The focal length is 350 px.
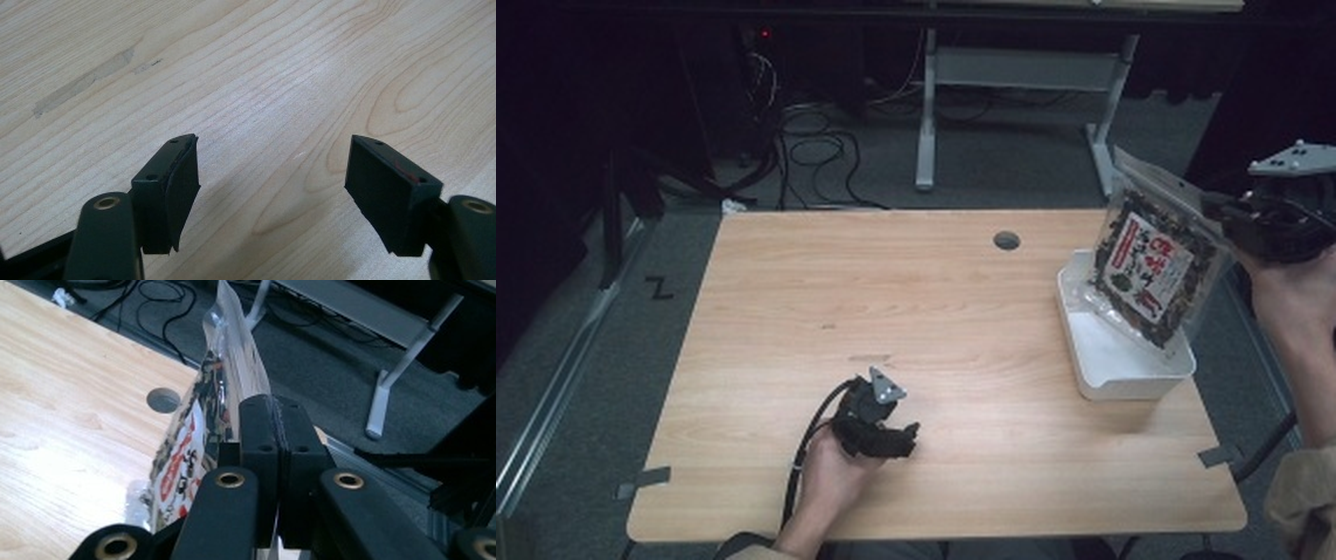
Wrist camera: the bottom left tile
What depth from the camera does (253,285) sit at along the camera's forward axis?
1.854 meters

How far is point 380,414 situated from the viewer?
1.519 metres

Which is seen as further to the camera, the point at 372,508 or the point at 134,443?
the point at 134,443

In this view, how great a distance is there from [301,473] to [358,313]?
160.3cm

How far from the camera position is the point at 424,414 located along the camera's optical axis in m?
1.653

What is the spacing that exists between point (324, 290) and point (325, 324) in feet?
1.294

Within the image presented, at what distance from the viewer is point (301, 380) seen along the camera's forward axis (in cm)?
156.6

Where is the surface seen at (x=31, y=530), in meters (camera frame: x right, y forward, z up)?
(-0.223, 0.354, -0.113)

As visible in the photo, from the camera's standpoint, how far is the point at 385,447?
1448 millimetres

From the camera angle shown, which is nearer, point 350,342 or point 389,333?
point 389,333

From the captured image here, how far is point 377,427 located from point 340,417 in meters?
0.153

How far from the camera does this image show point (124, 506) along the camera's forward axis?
396 mm

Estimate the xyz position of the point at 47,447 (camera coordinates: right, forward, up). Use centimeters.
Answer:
(-24.1, 41.2, -3.4)

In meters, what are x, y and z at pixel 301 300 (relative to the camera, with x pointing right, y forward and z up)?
(0.302, 1.957, 0.674)

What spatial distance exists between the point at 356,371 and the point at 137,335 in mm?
1038

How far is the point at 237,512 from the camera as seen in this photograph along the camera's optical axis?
6.3cm

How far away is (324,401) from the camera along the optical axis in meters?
1.522

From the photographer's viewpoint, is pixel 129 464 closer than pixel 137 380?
Yes

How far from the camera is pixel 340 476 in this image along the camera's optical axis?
74 mm

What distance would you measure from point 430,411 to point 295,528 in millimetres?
1819

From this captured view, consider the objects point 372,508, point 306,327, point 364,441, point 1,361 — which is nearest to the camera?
point 372,508

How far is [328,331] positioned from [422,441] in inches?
29.24

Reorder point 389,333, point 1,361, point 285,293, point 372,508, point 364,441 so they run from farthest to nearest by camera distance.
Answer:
point 285,293, point 389,333, point 364,441, point 1,361, point 372,508
